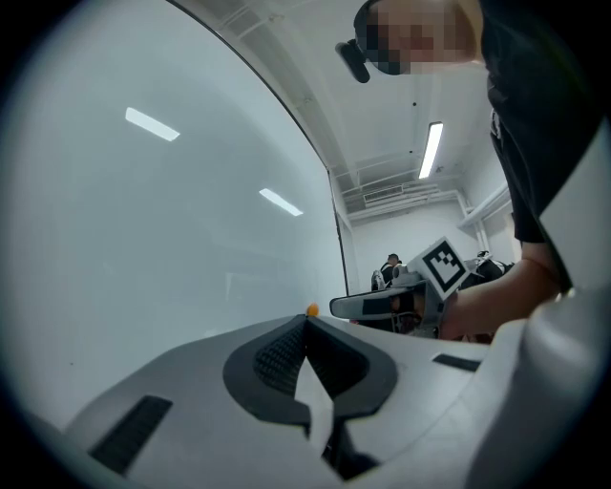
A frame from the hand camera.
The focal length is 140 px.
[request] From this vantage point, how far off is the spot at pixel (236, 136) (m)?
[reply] It's about 0.160 metres away.
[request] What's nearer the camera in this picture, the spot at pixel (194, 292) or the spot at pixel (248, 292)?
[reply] the spot at pixel (194, 292)
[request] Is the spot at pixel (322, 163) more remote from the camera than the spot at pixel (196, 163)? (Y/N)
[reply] Y.
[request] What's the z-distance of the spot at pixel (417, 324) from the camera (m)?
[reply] It's about 0.154 metres away.
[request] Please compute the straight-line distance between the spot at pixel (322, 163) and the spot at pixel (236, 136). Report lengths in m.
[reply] That's roughly 0.452 metres.
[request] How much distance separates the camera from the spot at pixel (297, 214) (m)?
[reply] Close to 0.279 metres.
